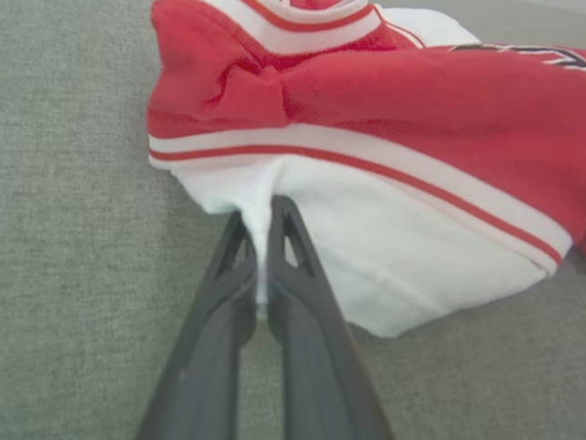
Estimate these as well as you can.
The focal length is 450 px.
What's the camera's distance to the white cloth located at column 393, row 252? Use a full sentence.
Looking through the camera, the white cloth located at column 393, row 252 is about 5.8 in away.

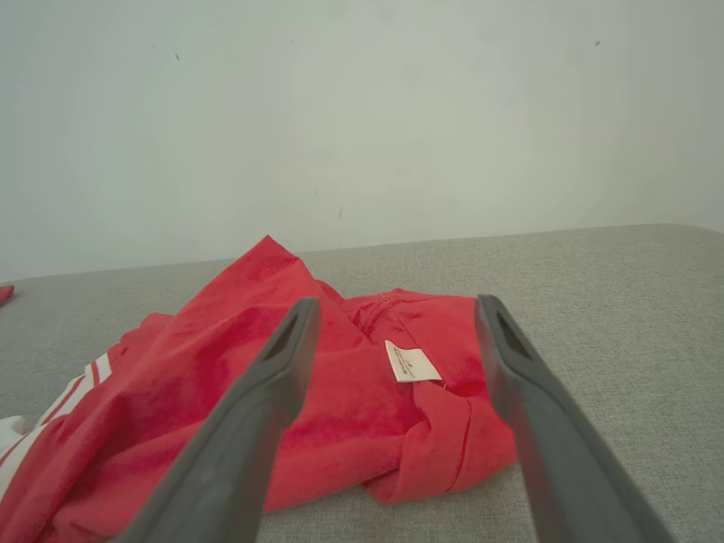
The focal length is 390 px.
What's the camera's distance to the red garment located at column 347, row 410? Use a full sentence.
Looking through the camera, the red garment located at column 347, row 410 is about 7.9 in away.

